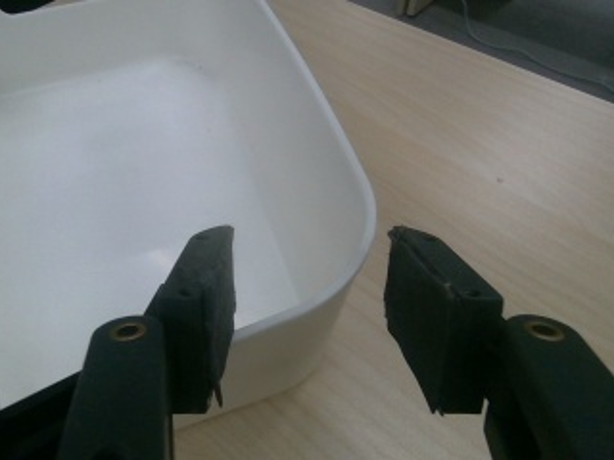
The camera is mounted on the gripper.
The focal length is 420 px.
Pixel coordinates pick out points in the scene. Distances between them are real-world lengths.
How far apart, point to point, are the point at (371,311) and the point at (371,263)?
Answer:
I get 2.7 cm.
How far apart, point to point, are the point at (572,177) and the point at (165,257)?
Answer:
I get 24.3 cm.
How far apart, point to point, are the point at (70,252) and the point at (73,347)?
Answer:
I get 5.5 cm.
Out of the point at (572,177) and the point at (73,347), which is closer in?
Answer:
That would be the point at (73,347).
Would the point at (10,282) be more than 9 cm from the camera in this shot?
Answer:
Yes
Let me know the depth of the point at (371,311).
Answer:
20.5 cm from the camera.
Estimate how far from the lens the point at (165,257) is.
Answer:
Looks like 21.4 cm.
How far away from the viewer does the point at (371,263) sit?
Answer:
That's 22.0 cm.
